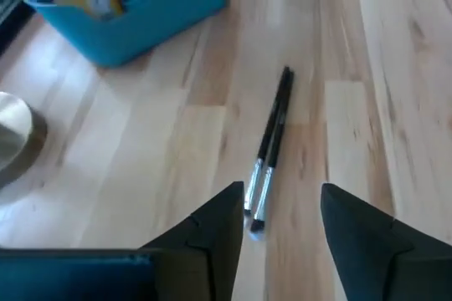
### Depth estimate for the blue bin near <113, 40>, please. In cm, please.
25.2 cm.

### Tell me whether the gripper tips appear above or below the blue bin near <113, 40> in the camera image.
Below.

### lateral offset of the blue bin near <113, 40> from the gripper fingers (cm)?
Left by 14.8 cm.

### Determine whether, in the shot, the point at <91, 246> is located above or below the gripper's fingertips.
Below.

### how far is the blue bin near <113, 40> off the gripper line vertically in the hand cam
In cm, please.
Up by 6.8 cm.

